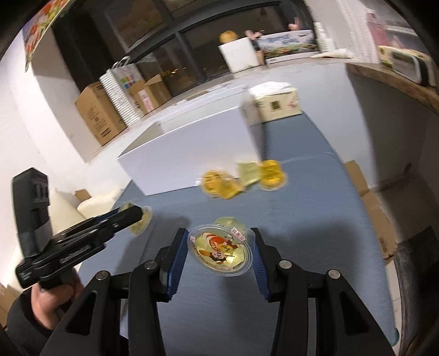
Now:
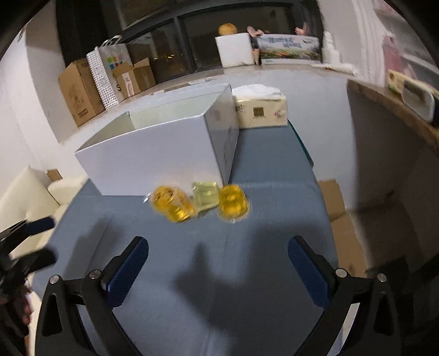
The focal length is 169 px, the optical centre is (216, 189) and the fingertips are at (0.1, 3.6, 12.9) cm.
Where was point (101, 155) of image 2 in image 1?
[143, 157]
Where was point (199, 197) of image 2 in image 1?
[243, 174]
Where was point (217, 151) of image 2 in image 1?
[251, 136]
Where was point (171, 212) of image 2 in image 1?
[221, 192]
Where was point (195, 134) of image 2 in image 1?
[231, 123]
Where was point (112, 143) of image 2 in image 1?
[153, 144]
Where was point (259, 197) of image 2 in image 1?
[293, 168]
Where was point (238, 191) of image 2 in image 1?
[274, 163]
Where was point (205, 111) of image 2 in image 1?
[238, 105]
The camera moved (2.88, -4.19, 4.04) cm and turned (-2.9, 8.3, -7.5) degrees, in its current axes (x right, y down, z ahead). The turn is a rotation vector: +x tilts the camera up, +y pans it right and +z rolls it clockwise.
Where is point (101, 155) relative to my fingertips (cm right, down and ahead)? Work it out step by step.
In image 1: (143, 157)
Lens distortion: noticeable, but triangulation still works here
Corrected for the turn = (143, 157) rotated by (2.9, -8.3, 7.5) degrees = (117, 133)
Parallax in y = 133 - 155 = -22 px
Pixels from centre = 133 - 189 = -56 px
Depth = (focal length · move down - pixels from centre · move ahead) / parallax = (169 · (-4.19) - (-56) · 4.04) / (-22) = (-708.11 - (-226.24)) / (-22) = -481.87 / (-22) = 21.9 cm
Right of the camera ≈ -18.1 cm
Down from the camera ≈ -5.3 cm
Offset = (right, down, depth) - fingertips = (-18.1, -5.3, 21.9) - (0.1, 3.6, 12.9) = (-18.2, -8.9, 9.0) cm
Between the fingers? no
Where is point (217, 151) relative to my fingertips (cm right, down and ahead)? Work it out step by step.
In image 1: (251, 136)
Lens distortion: too large to triangulate
Depth ≈ 20.1 cm
Right of the camera = (x - centre x) · depth / focal length = (217 - 216) · 20.1 / 169 = 0.1 cm
Down from the camera = (y - centre y) · depth / focal length = (151 - 189) · 20.1 / 169 = -4.5 cm
Offset = (right, down, depth) - fingertips = (0.1, -4.5, 20.1) - (0.1, 3.6, 12.9) = (0.0, -8.1, 7.2) cm
Between the fingers? no
